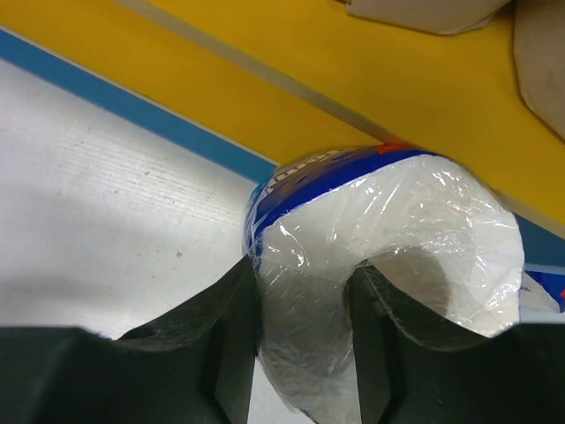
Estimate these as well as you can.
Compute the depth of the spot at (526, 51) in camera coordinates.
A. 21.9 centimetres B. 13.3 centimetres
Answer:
B.
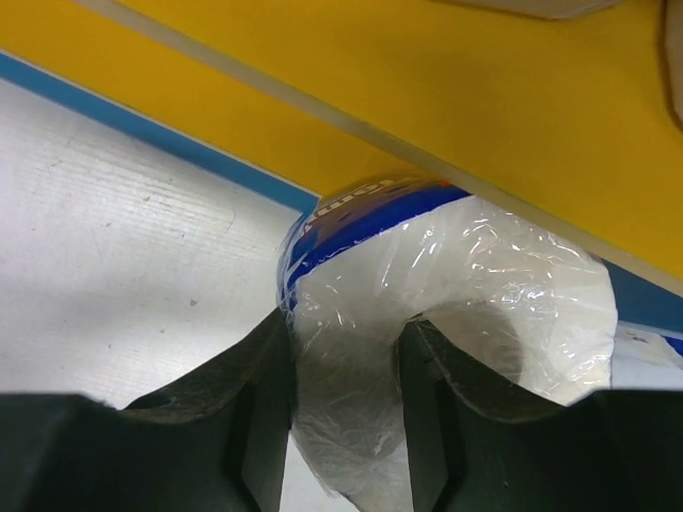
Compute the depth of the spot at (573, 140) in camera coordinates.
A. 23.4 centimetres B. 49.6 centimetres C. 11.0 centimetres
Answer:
C.
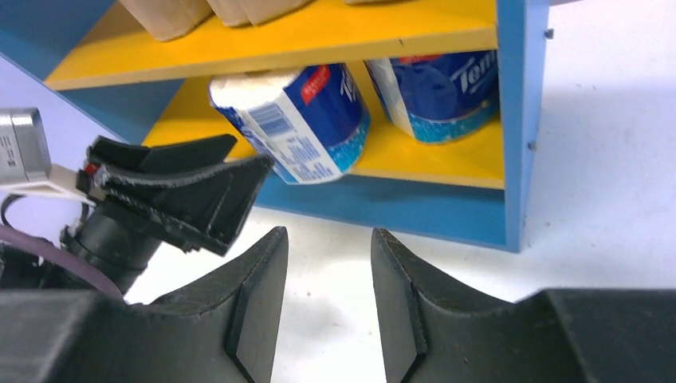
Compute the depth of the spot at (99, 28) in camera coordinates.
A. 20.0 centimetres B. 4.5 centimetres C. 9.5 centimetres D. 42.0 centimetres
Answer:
D.
